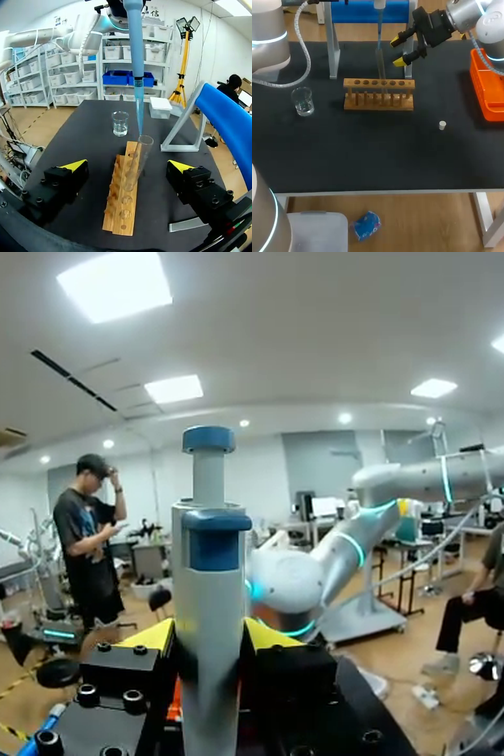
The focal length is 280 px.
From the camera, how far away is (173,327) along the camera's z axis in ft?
5.783

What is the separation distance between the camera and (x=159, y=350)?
2.040 metres

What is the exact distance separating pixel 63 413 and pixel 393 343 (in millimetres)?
3824

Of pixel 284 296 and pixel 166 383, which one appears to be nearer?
pixel 284 296

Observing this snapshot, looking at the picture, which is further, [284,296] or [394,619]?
[394,619]

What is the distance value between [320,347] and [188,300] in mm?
1409

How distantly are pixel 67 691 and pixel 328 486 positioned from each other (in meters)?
5.453

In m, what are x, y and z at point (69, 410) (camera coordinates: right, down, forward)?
(-2.159, -1.188, 2.668)

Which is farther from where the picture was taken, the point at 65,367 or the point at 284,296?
the point at 65,367

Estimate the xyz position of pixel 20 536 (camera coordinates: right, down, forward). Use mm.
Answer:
(-4534, 598, 3988)

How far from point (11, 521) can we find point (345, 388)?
246.16 inches

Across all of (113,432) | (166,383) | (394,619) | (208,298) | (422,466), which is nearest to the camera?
(422,466)

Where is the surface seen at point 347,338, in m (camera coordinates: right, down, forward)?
(0.971, -1.561, 2.165)

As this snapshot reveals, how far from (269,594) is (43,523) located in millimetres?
3456

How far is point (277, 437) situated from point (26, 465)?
5150mm

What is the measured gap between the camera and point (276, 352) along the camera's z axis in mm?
2424

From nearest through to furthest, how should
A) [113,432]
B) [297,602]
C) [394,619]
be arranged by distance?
[297,602] → [394,619] → [113,432]

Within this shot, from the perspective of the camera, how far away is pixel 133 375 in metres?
2.368

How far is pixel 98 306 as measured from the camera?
1180mm

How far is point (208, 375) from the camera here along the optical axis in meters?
2.756

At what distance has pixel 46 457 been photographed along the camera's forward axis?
4.038 metres

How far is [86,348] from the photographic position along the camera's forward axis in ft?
5.414

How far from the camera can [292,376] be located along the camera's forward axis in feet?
10.017
